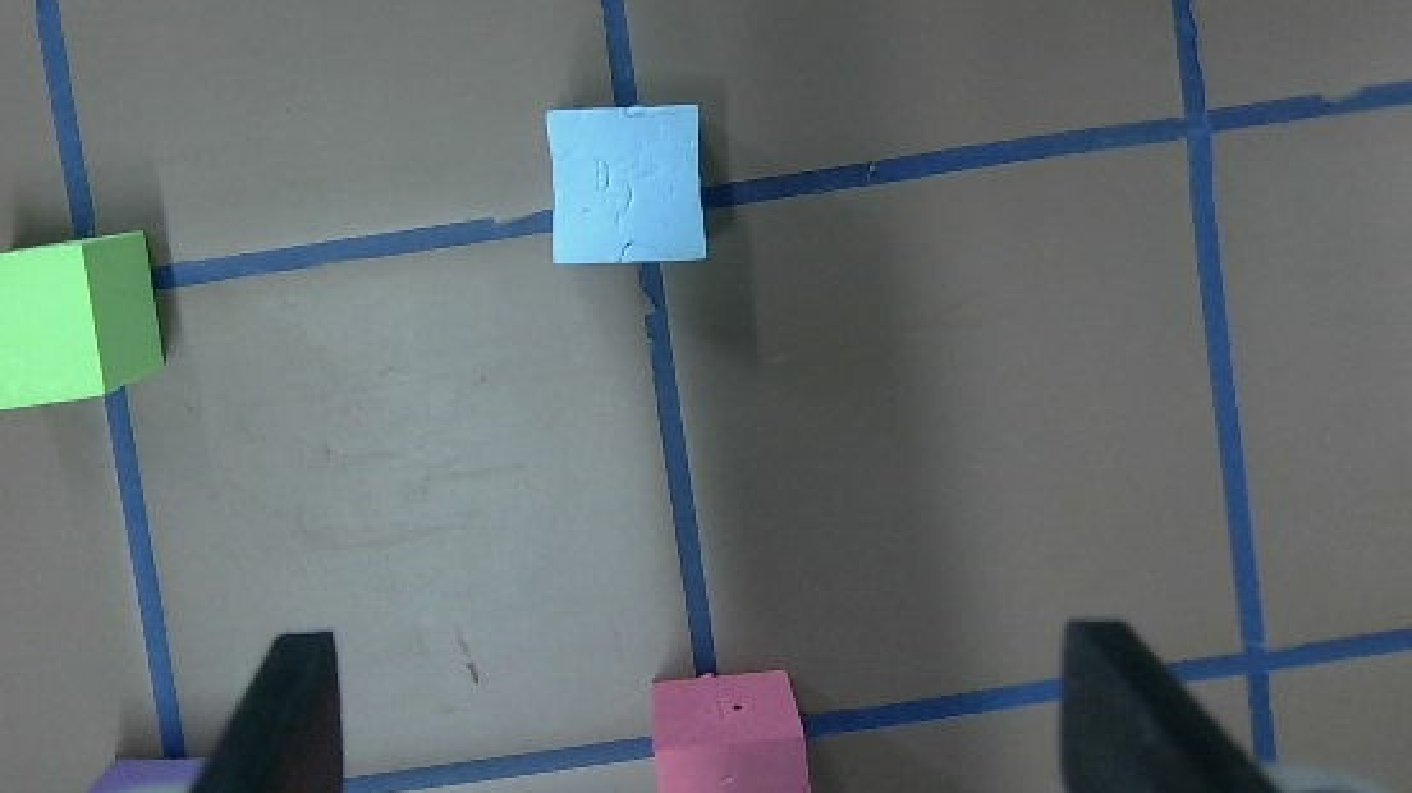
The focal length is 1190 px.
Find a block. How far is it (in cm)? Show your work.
Position in the image: (49, 323)
Endpoints: (37, 249), (60, 401)
Apparent span = √((60 - 37)² + (401 - 249)²) = 154 px
True span ≈ 5.9 cm
Depth = focal length × true span / apparent span = 1190 × 5.9 / 154 = 45.6 cm
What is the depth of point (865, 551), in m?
0.509
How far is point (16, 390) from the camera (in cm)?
45.9
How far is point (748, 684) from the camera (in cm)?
50.7
